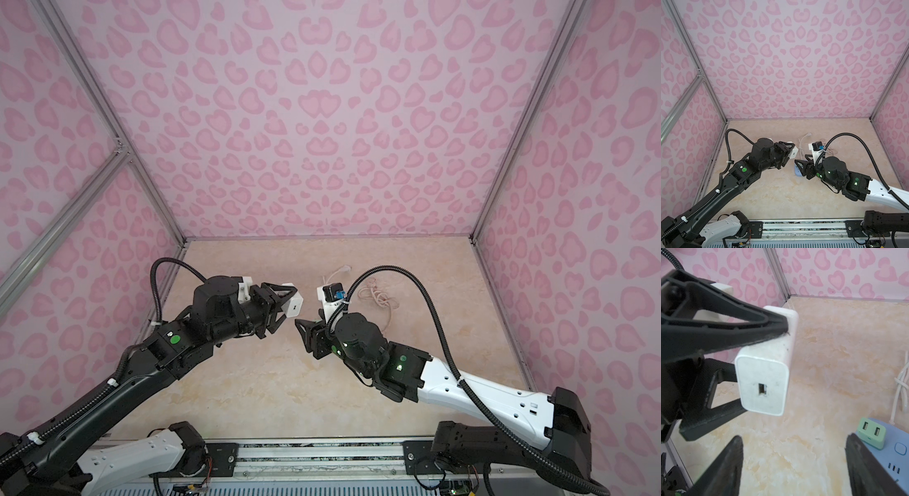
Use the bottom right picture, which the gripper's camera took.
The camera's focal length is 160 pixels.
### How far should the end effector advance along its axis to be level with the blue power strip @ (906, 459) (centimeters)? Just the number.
9.5

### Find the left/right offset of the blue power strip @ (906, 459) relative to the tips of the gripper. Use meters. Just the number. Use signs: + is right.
0.183

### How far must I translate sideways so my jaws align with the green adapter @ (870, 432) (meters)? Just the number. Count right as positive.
0.127

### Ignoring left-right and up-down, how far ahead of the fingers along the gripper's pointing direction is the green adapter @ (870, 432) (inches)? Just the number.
4.5

